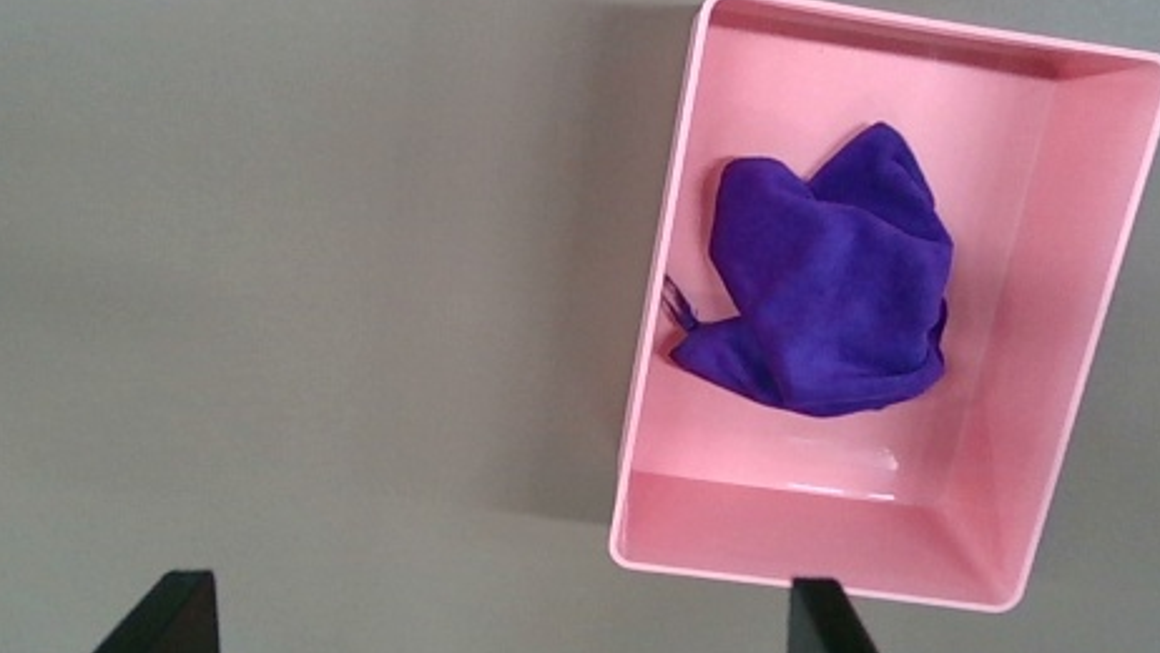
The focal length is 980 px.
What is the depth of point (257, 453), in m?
0.637
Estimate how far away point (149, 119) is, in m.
0.579
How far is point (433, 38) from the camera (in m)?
0.569
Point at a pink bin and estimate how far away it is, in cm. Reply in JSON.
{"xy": [1075, 292], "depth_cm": 54.2}
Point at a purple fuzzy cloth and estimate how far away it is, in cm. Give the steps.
Pixel: (824, 272)
Edges: (803, 412), (824, 162)
Apparent size = √((824 - 803)² + (412 - 162)²) = 251 px
True size ≈ 15.2 cm
Distance = focal length × true size / apparent size = 980 × 15.2 / 251 = 59.3 cm
